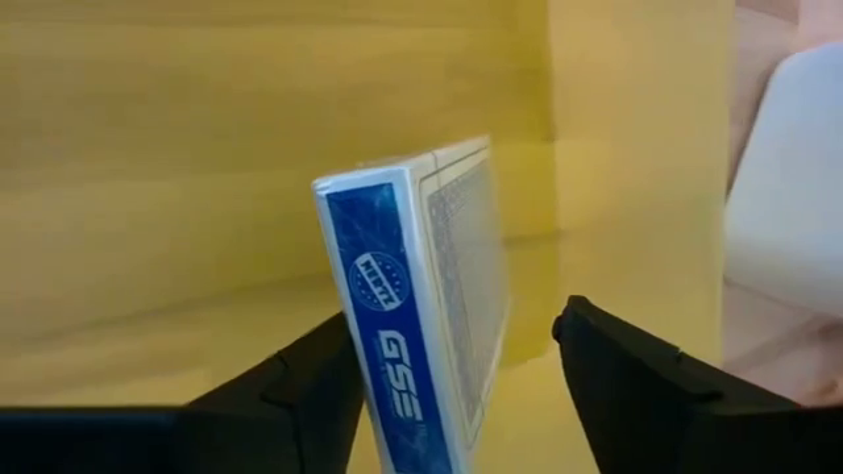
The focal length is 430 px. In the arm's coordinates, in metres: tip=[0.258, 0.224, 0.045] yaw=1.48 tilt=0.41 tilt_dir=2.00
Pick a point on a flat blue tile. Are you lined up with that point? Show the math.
Flat blue tile: at (415, 331)
Going straight down, the gripper lands at: (400, 272)
Error right in the picture ≈ -0.022 m (measured in the arm's xy plane; from this camera angle, the point appears right of the landing spot)
Error up in the picture ≈ 0.008 m (measured in the arm's xy plane; from this camera angle, the point appears below the landing spot)
Picture right, in the arm's axes = (cos(yaw), sin(yaw)) = (cos(1.48), sin(1.48)) = (0.091, 0.996)
Picture up, in the arm's axes = (-sin(yaw), cos(yaw)) = (-0.996, 0.091)
Move = error right · picture right + error up · picture up = -0.022 · (0.091, 0.996) + 0.008 · (-0.996, 0.091) = (-0.010, -0.021) m
New position = tip + move = (0.258, 0.224) + (-0.010, -0.021) = (0.248, 0.203) m
Length of the move = √((-0.010)² + (-0.021)²) = 0.023 m
Lined up (within 0.02 m)? 0.023 ≥ 0.02, so no
